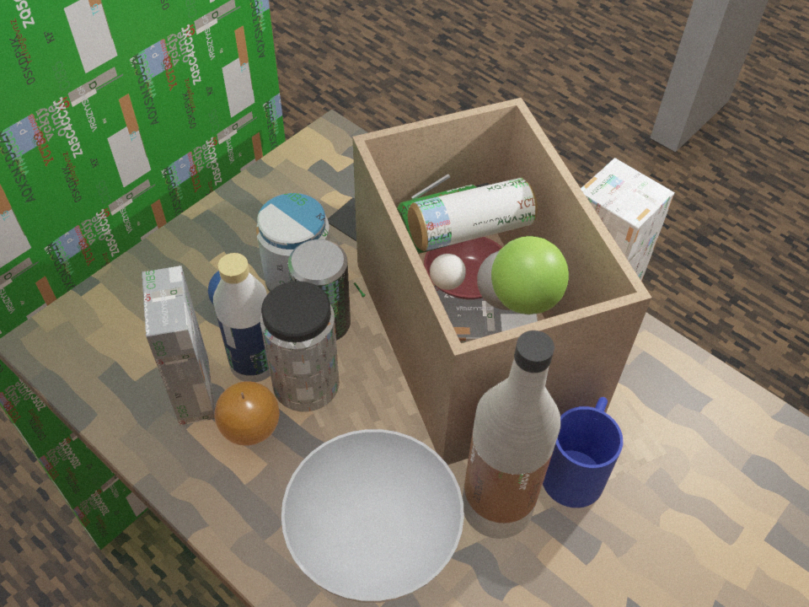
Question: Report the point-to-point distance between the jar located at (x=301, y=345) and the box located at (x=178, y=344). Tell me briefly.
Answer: I get 12.1 cm.

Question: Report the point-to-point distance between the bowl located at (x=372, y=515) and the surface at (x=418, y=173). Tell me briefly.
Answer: I get 38.8 cm.

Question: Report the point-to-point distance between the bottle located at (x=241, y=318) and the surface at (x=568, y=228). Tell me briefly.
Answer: I get 36.0 cm.

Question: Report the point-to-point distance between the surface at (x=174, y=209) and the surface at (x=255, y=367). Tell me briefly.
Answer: I get 46.9 cm.

